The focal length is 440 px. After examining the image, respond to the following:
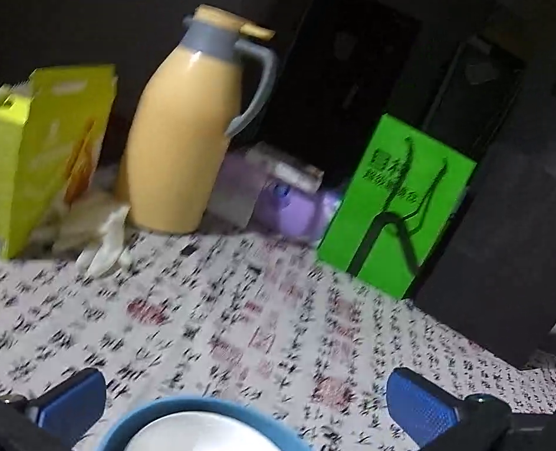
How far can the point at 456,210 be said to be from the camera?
753 mm

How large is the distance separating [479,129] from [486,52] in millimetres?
608

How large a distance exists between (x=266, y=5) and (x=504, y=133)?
2.080m

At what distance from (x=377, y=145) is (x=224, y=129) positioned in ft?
0.877

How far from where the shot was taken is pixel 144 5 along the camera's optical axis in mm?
2656

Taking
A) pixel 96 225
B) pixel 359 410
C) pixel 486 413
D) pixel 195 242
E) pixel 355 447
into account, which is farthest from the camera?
pixel 195 242

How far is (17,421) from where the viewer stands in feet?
0.242

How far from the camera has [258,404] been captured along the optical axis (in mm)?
391

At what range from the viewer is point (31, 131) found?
0.375 meters

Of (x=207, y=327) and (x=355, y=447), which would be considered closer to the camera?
(x=355, y=447)

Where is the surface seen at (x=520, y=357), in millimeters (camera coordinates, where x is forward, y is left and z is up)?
(711, -459, -236)

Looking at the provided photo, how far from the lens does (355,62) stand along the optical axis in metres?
4.477

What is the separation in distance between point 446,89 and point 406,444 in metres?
3.141

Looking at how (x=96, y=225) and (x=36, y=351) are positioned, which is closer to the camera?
(x=36, y=351)

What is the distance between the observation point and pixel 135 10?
8.748 ft

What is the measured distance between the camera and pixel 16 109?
0.363 metres

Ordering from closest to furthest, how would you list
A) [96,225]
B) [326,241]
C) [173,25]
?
1. [96,225]
2. [326,241]
3. [173,25]

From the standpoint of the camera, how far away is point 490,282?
28.04 inches

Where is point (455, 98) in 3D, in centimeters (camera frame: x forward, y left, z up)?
(305.8, -134.4, 97.5)

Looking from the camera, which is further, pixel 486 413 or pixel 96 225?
pixel 96 225

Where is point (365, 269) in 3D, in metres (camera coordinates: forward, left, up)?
(0.765, -0.154, -0.077)

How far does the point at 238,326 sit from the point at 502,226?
1.614 feet

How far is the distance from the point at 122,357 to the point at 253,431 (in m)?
0.158
